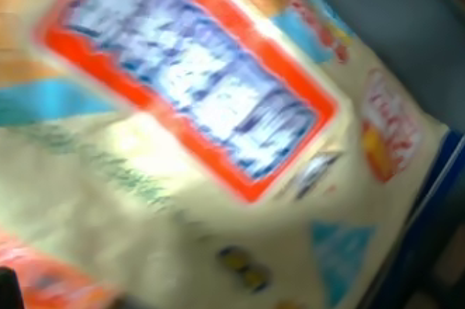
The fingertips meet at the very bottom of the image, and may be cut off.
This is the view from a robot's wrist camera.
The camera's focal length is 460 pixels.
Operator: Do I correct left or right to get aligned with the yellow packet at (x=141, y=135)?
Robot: Easy: left.
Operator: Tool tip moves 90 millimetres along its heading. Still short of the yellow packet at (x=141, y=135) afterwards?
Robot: no
